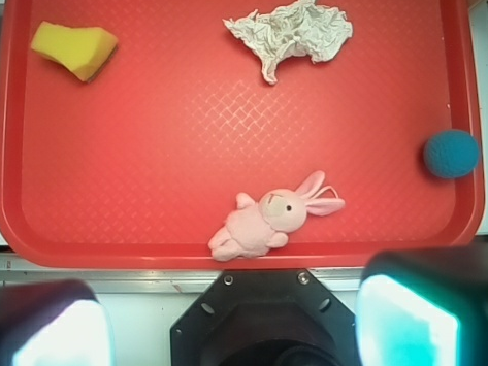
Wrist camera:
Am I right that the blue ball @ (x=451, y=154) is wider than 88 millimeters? nope
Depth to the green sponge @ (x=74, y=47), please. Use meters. ~0.263 meters
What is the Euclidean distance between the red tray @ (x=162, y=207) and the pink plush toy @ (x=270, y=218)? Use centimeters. ~9.1 centimeters
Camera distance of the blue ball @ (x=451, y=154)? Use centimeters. ~26.4 centimeters
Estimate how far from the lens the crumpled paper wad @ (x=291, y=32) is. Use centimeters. ~27.4 centimeters
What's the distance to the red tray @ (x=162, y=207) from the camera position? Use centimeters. ~28.1 centimeters
